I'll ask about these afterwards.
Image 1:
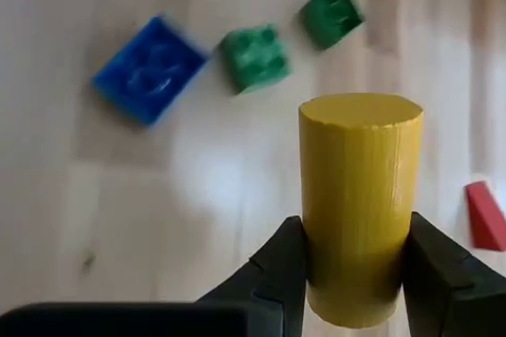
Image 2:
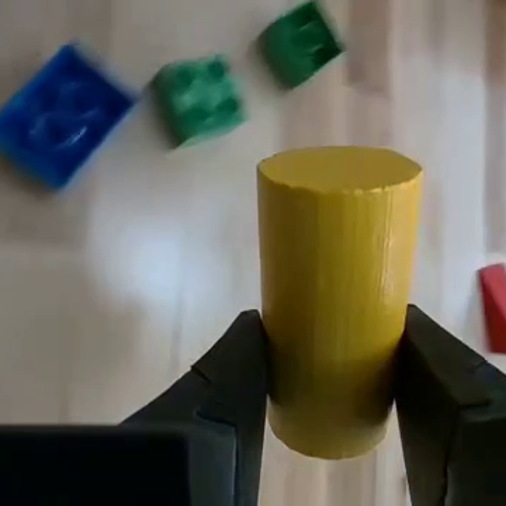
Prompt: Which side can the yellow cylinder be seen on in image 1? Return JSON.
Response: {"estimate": "right"}

